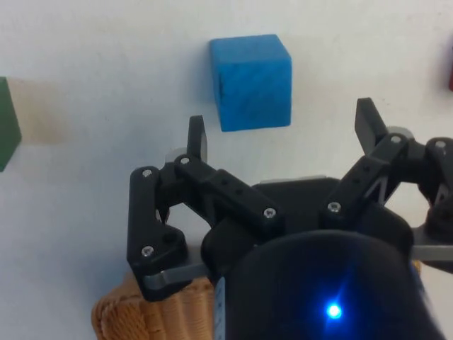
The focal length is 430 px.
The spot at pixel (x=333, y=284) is 239 millimeters above the work surface.
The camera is 310 millimeters above the work surface.
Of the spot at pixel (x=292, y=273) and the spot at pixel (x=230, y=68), the spot at pixel (x=230, y=68) is lower.
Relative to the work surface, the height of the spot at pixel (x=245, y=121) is 54 millimeters.
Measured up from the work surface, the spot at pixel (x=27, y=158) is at 0 millimeters.
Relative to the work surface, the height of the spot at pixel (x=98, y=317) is 65 millimeters.
